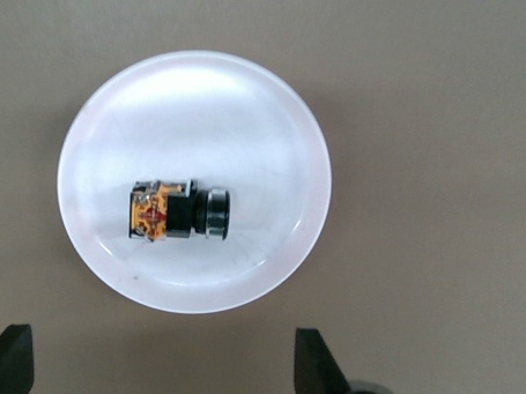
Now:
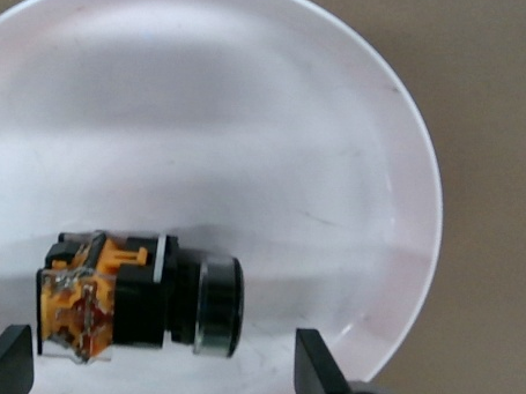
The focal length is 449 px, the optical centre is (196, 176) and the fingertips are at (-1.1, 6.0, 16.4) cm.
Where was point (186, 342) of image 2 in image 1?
[202, 232]
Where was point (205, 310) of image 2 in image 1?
[210, 215]
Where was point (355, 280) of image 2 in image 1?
[293, 205]
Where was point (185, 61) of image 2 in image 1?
[202, 96]
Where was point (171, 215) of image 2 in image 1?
[193, 171]
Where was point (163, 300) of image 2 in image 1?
[190, 205]
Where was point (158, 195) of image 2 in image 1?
[186, 160]
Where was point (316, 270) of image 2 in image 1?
[272, 201]
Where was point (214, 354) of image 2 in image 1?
[216, 239]
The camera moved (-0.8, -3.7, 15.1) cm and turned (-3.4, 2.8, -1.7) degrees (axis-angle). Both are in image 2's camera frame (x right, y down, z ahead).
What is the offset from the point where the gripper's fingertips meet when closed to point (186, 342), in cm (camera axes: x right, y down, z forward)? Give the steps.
In image 1: (202, 232)
Lens distortion: small
Corrected for the turn = (202, 232) rotated by (3.4, -2.8, 1.7) degrees = (179, 205)
Disparity in y = 205 - 342 = -137 px
Pixels from centre = 205 - 176 = 29 px
Depth = (focal length * move down - pixels from centre * move ahead) / disparity = (449 * (-3.7) - 29 * 15.1) / (-137) = (-1661.3 - 437.9) / (-137) = -2099.2 / (-137) = 15.3 cm
Right of the camera = (x - centre x) * depth / focal length = (186 - 196) * 15.3 / 449 = -0.3 cm
Down from the camera = (y - centre y) * depth / focal length = (342 - 176) * 15.3 / 449 = 5.7 cm
Offset = (right, down, depth) - fingertips = (-0.3, 5.7, 15.3) - (-1.1, 6.0, 16.4) = (0.8, -0.3, -1.1) cm
If I closed now, would that point be between the fingertips? yes
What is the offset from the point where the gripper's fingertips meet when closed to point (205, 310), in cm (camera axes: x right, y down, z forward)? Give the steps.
In image 1: (210, 215)
Lens distortion: small
Corrected for the turn = (210, 215) rotated by (3.4, -2.8, 1.7) degrees = (187, 188)
Disparity in y = 188 - 310 = -122 px
Pixels from centre = 188 - 176 = 12 px
Depth = (focal length * move down - pixels from centre * move ahead) / disparity = (449 * (-3.7) - 12 * 15.1) / (-122) = (-1661.3 - 181.2) / (-122) = -1842.5 / (-122) = 15.1 cm
Right of the camera = (x - centre x) * depth / focal length = (205 - 196) * 15.1 / 449 = 0.3 cm
Down from the camera = (y - centre y) * depth / focal length = (310 - 176) * 15.1 / 449 = 4.5 cm
Offset = (right, down, depth) - fingertips = (0.3, 4.5, 15.1) - (-1.1, 6.0, 16.4) = (1.4, -1.5, -1.3) cm
If I closed now, would that point be between the fingertips? maybe
